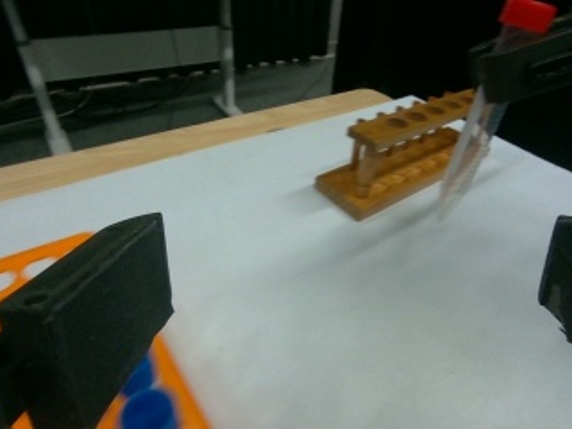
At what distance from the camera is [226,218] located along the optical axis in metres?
0.363

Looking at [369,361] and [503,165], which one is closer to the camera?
[369,361]

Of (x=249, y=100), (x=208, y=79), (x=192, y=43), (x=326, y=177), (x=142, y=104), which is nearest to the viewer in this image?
(x=326, y=177)

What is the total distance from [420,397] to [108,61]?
170.8 centimetres

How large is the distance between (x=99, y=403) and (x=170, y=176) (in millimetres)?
363

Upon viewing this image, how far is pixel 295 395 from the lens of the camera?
23.7 cm

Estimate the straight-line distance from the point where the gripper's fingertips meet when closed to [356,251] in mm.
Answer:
233

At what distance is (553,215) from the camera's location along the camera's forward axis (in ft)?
1.303

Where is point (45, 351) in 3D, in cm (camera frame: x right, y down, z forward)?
(-3.5, 2.0, 5.9)

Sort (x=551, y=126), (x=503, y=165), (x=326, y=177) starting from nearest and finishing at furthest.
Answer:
(x=326, y=177), (x=503, y=165), (x=551, y=126)

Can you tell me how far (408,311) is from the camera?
289 mm

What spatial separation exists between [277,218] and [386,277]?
11.5 centimetres

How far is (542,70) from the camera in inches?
6.42

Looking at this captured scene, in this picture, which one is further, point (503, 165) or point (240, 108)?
point (240, 108)

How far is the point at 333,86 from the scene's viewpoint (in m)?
1.592

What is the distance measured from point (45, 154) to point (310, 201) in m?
1.529

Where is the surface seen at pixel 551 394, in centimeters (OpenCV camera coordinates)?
(17.6, 12.0, 24.2)

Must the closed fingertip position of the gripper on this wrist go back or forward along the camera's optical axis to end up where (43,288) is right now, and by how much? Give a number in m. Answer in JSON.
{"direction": "back", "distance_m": 0.048}

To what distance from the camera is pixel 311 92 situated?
2.231 metres

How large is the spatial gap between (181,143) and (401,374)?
0.382m

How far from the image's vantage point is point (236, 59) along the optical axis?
2319mm

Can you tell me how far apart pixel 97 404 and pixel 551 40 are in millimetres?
206

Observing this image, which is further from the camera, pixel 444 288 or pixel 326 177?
pixel 326 177

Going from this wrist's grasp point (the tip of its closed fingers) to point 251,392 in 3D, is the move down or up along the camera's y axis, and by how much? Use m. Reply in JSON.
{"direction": "down", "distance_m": 0.102}

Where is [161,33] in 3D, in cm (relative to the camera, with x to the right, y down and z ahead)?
(-50.1, -73.7, 161.0)

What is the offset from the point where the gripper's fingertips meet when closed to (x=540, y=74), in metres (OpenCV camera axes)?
(0.095, -0.070, 0.053)

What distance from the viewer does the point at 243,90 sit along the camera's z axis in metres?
2.182
